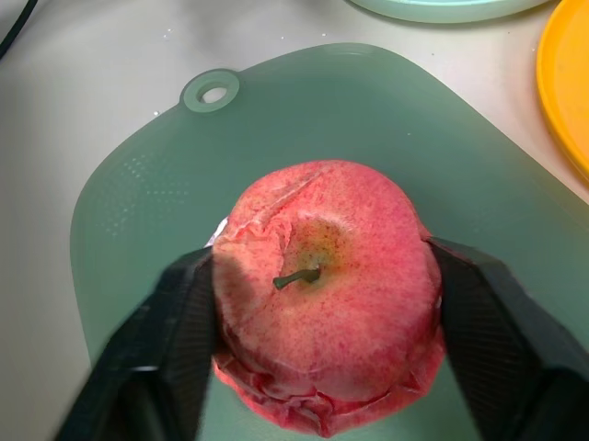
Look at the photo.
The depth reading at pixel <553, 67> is 180 mm.
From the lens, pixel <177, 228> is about 176 mm away.
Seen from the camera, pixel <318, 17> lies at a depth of 229 mm.
